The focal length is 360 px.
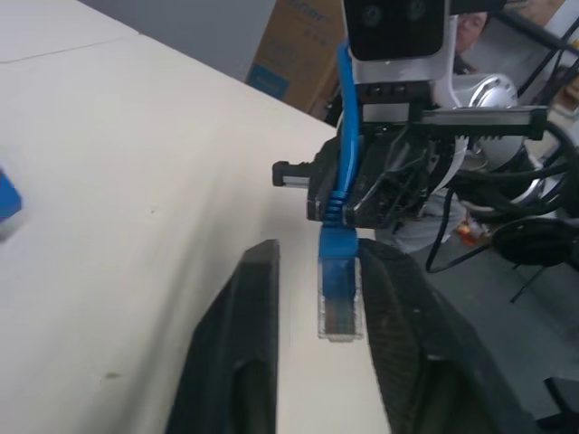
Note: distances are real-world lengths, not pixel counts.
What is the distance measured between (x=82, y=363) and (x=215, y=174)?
201mm

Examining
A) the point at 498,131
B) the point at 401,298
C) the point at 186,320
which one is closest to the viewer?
the point at 401,298

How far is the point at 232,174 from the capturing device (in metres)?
0.343

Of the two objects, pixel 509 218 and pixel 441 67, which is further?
pixel 509 218

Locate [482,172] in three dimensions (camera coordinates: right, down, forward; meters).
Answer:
(0.149, -0.036, 0.274)

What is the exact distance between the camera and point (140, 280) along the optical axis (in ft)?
0.678

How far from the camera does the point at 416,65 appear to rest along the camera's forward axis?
0.155 meters

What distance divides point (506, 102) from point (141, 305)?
0.922ft

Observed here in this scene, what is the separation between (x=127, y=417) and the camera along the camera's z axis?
0.497 ft

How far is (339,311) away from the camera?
0.095 metres

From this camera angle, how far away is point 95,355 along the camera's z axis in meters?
0.164

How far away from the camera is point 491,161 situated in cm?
27.4

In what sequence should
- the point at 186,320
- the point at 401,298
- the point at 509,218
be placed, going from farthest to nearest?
the point at 509,218 → the point at 186,320 → the point at 401,298

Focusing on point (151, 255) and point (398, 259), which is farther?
point (151, 255)

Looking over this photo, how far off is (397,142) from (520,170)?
0.645 ft

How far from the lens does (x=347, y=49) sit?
159mm

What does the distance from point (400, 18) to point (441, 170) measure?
0.219 feet

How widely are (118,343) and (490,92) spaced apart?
0.282 m

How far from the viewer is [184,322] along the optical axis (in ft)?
0.652

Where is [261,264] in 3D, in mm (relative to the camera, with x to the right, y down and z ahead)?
(-6, 11, 82)

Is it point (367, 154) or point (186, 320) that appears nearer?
point (367, 154)

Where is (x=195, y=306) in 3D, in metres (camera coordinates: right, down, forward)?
(-0.055, 0.052, 0.210)

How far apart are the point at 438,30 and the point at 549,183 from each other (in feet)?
0.654
